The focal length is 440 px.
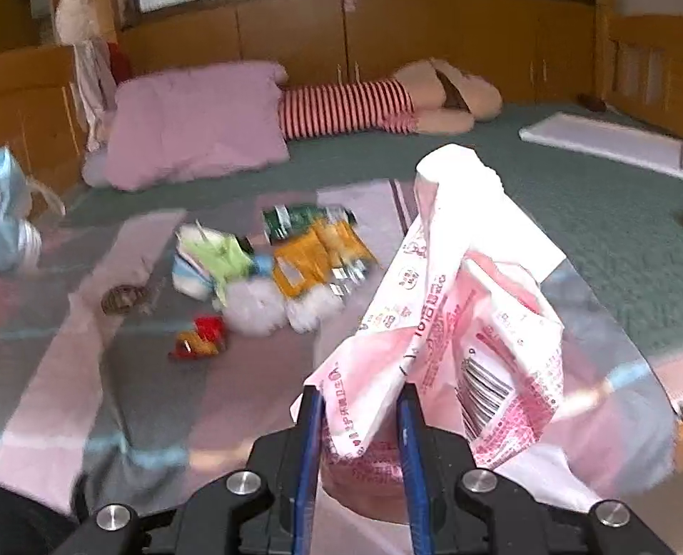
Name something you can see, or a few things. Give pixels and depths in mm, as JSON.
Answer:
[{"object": "striped plush", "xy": [369, 107], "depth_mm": 1235}, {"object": "small red wrapper", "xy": [198, 339], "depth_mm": 462}, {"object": "striped quilt", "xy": [34, 366], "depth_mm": 477}, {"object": "orange packet", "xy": [309, 260], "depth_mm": 528}, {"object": "flat white board", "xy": [608, 142], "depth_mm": 1057}, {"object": "pink-and-white plastic bag", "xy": [461, 316], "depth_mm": 131}]

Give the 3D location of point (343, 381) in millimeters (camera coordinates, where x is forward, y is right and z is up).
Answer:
(125, 0, -30)

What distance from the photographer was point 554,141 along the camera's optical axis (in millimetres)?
1059

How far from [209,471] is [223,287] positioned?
21.4 cm

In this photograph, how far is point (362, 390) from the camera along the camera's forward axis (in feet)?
0.40

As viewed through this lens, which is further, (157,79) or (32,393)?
(157,79)

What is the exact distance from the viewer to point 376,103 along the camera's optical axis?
1.23m

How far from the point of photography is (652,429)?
33.0 cm

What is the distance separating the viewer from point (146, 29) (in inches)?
53.29

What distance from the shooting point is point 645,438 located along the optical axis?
327 mm

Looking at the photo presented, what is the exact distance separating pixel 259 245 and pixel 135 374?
0.997 ft

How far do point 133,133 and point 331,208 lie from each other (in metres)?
0.67

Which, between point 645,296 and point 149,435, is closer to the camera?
point 149,435

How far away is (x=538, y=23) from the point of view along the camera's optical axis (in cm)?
141.4

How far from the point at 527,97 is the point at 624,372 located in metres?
1.54

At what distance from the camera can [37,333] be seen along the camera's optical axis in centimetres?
54.3

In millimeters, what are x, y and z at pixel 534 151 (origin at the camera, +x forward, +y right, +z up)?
(1015, 488, 326)

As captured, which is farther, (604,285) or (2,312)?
(2,312)
